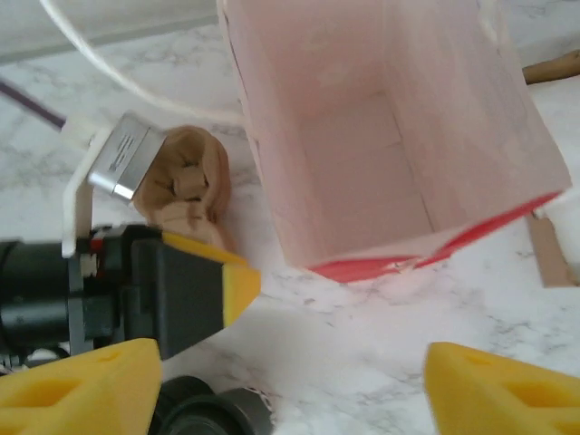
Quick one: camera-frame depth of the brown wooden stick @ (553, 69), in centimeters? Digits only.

34.0

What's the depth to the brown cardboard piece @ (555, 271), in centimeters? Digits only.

31.6

